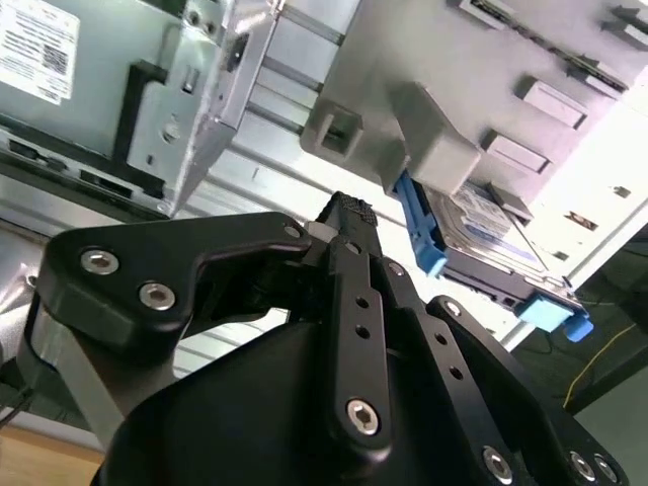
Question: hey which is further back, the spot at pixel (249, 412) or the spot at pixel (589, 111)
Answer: the spot at pixel (589, 111)

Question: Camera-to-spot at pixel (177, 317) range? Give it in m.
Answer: about 0.070 m

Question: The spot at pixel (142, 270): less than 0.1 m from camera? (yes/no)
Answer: yes

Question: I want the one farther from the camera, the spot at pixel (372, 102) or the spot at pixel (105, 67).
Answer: the spot at pixel (372, 102)

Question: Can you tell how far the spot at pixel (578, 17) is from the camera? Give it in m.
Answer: about 0.292 m

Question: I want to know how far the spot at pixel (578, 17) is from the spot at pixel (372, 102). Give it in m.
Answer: about 0.160 m

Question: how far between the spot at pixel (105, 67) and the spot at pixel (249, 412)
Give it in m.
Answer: about 0.178 m

